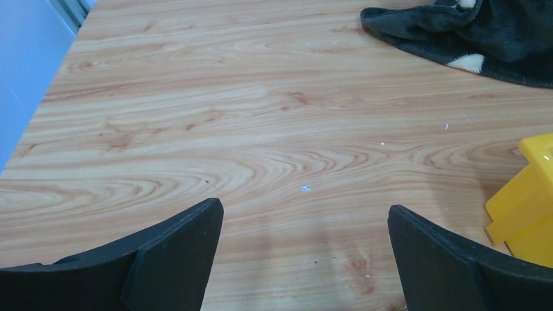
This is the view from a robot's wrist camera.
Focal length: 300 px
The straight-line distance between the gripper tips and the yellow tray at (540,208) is 0.139 m.
